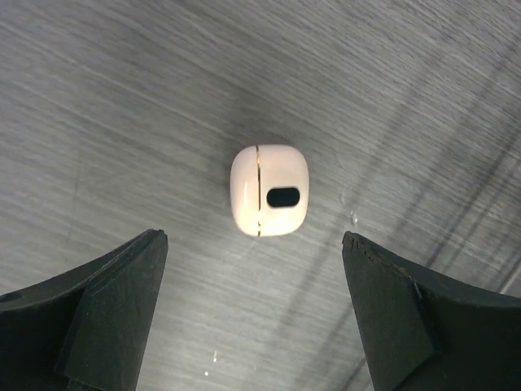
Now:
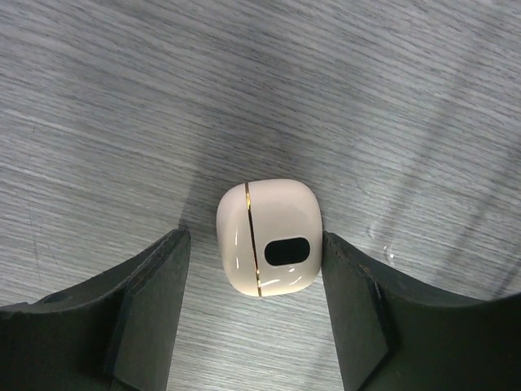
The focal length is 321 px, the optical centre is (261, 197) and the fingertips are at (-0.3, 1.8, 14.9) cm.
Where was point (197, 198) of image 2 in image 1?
[216, 155]
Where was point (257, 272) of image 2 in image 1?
[259, 218]
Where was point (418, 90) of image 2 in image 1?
[384, 95]
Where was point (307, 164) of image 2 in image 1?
[301, 138]
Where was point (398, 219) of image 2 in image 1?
[363, 191]
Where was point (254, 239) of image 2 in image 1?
[260, 186]
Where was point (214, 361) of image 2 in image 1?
[206, 299]
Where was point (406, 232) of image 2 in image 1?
[368, 202]
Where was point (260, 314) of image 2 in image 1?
[249, 259]
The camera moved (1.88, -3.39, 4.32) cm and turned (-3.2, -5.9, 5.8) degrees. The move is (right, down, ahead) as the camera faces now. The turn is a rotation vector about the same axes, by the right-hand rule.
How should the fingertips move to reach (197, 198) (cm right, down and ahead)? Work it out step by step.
Match in image 1: (216, 155)
Lens distortion: small
With the camera's turn undone = (216, 155) rotated by (3.2, 5.9, -5.8) degrees = (244, 140)
Parallax in y = 140 − 198 = -58 px
Pixels from centre = 140 − 197 = -57 px
Depth = (focal length × move down − pixels from centre × move ahead) ÷ parallax = (321 × (-3.39) − (-57) × 4.32) ÷ (-58) = (-1088.19 − (-246.24)) ÷ (-58) = -841.95 ÷ (-58) = 14.5 cm
Right of the camera = (x − centre x) × depth ÷ focal length = (197 − 261) × 14.5 ÷ 321 = -2.9 cm
Down from the camera = (y − centre y) × depth ÷ focal length = (198 − 197) × 14.5 ÷ 321 = 0.0 cm
Offset = (right, down, depth) − fingertips = (-2.9, 0.0, 14.5) − (-0.3, 1.8, 14.9) = (-2.6, -1.8, -0.4) cm
Would the fingertips close on that exact spot? maybe
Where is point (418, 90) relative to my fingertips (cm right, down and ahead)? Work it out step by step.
Match in image 1: (384, 95)
Lens distortion: small
With the camera's turn undone = (384, 95) rotated by (3.2, 5.9, -5.8) degrees = (414, 55)
Parallax in y = 55 − 90 = -35 px
Pixels from centre = 55 − 197 = -142 px
Depth = (focal length × move down − pixels from centre × move ahead) ÷ parallax = (321 × (-3.39) − (-142) × 4.32) ÷ (-35) = (-1088.19 − (-613.44)) ÷ (-35) = -474.75 ÷ (-35) = 13.6 cm
Right of the camera ≈ 6.8 cm
Down from the camera ≈ -4.6 cm
Offset = (right, down, depth) − fingertips = (6.8, -4.6, 13.6) − (-0.3, 1.8, 14.9) = (7.1, -6.4, -1.3) cm
Would the fingertips close on that exact spot? no
